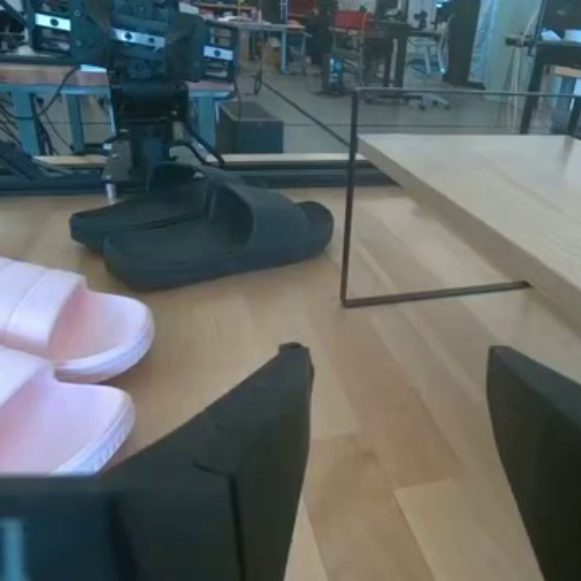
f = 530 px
1. Would you need to add to the black frame bar seen at (480,289)'s x-coordinate to reach the centre's x?
(A) no (B) yes
A
2. Looking from the camera, on which side of the black slide seen at (254,233) would you find the pink slide seen at (25,305), right or left?
(A) right (B) left
B
3. Would a block dropped immediately to the image-right of the black frame bar seen at (480,289) crowd the space between the black frame bar seen at (480,289) and the black slide seen at (254,233)?
(A) no (B) yes
A
4. If the camera may only move in a straight line, which of the black frame bar seen at (480,289) or the pink slide seen at (25,305) is the shorter trip to bump?
(A) the pink slide (B) the black frame bar
A
